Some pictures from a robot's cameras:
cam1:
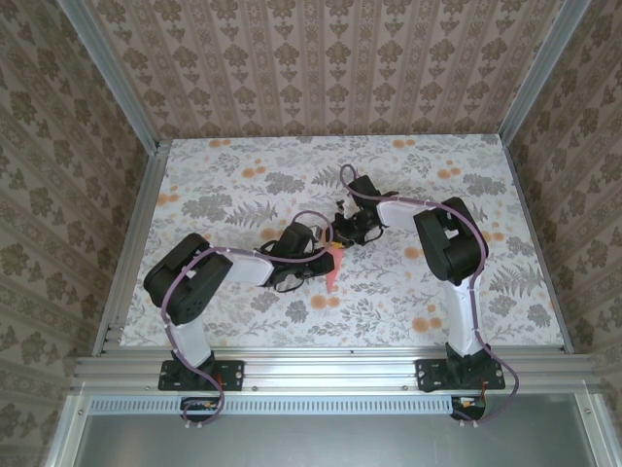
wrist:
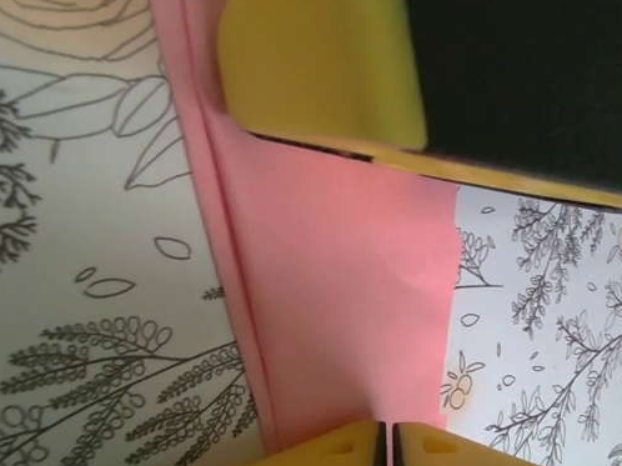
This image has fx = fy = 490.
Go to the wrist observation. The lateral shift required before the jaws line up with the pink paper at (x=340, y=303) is 0.009 m left.
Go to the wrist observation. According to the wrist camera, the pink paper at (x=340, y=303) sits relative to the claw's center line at 0.025 m up.
